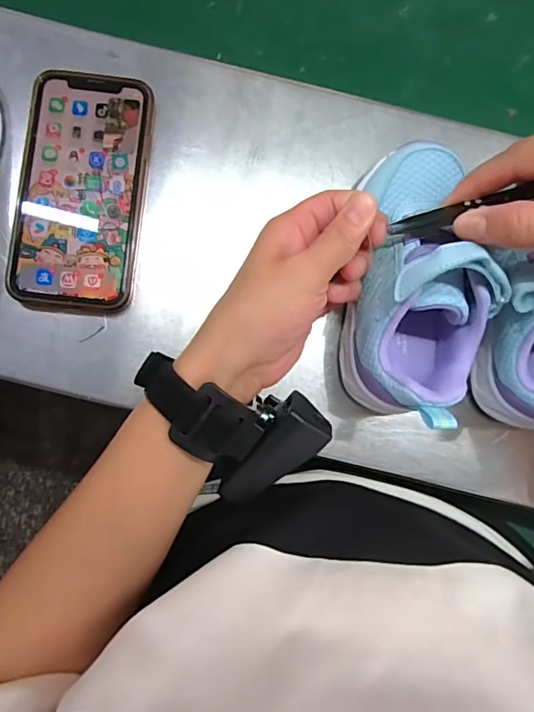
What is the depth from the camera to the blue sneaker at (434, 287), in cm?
27.4
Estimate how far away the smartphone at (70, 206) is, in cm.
31.1
